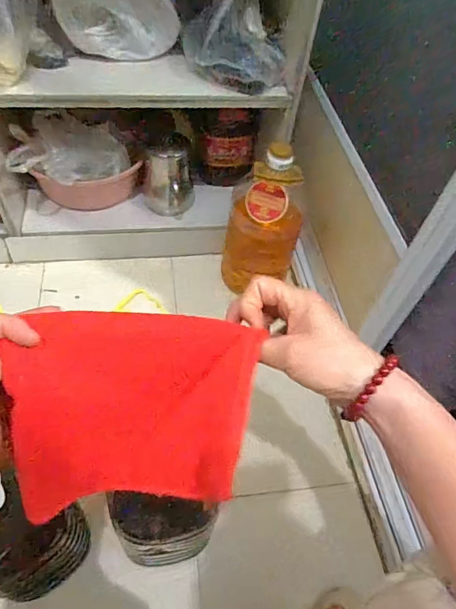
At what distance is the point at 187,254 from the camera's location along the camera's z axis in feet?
3.629

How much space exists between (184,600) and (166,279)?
649 millimetres

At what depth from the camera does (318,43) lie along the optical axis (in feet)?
2.420

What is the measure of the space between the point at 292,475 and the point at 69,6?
2.903 ft

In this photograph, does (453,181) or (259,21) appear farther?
(259,21)

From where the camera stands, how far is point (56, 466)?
0.299 metres

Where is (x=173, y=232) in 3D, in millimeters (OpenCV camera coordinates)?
(-137, -180, 1090)

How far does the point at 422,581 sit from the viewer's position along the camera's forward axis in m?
0.311

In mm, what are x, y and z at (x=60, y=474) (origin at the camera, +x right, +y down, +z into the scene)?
(-117, 119, 301)

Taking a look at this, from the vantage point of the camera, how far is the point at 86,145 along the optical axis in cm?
90.7

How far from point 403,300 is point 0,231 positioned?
2.872 ft

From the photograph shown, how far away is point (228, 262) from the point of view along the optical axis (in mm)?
950

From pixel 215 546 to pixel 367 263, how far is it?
0.586 m

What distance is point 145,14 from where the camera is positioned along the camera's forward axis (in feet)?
2.495

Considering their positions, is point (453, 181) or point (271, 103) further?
point (271, 103)

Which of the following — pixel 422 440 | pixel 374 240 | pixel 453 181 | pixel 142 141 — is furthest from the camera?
pixel 142 141

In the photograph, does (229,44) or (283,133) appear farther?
(283,133)

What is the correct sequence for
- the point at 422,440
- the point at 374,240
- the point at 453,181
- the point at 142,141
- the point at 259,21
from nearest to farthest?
the point at 422,440 → the point at 453,181 → the point at 259,21 → the point at 374,240 → the point at 142,141

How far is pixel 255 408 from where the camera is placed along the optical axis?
0.803m

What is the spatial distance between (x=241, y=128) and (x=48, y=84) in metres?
0.406

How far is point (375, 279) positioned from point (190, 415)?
63.9 centimetres

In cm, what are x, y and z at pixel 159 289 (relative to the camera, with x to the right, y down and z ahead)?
(-16.2, -3.6, 102.7)

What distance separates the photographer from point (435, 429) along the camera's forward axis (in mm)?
294
